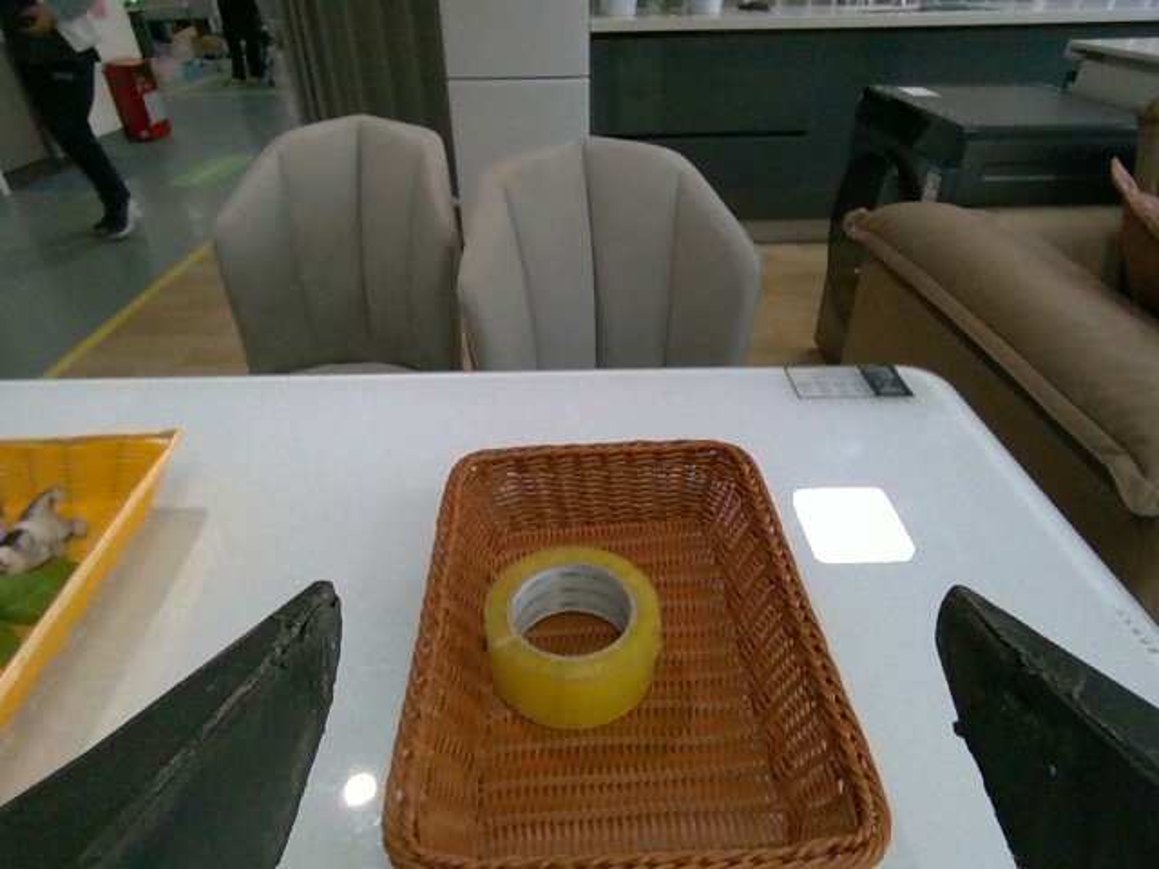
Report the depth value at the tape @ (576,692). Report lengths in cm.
Approx. 41.7 cm.
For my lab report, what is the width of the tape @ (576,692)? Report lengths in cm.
Approx. 10.5 cm.
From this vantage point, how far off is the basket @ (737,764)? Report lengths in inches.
Approx. 16.7 in.
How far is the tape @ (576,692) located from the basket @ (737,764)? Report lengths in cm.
Approx. 10.6 cm.
